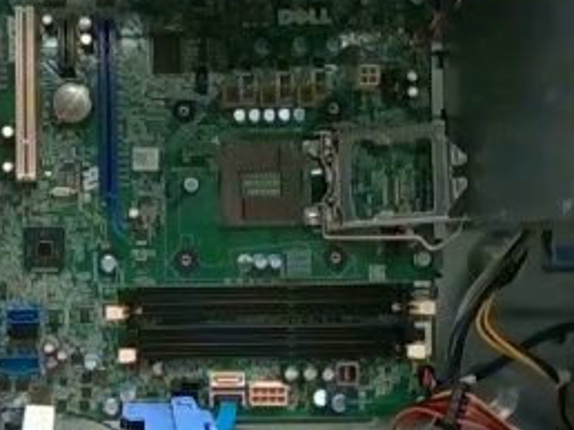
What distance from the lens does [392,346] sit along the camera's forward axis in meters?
0.45

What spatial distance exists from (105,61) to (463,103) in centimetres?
17.3

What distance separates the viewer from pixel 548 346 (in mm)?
475

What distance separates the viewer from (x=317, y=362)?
0.45 meters

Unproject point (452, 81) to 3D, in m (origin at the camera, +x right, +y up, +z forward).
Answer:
(0.078, 0.064, 0.453)

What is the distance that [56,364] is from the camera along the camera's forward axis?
42.0cm

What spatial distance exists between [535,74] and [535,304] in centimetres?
15.3

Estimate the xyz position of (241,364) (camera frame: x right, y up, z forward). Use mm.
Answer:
(-23, -75, 440)

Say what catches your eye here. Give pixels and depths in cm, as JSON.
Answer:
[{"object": "motherboard", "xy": [196, 210], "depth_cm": 44.3}]

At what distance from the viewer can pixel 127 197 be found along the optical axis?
0.44 meters

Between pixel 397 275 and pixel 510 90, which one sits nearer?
pixel 510 90

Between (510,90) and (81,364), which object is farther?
(81,364)

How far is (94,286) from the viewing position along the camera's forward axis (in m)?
0.43

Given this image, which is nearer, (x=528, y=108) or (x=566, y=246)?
(x=528, y=108)

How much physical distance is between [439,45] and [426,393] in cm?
17.4

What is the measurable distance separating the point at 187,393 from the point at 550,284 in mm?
194

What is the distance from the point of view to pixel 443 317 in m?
0.46

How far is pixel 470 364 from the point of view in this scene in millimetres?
467
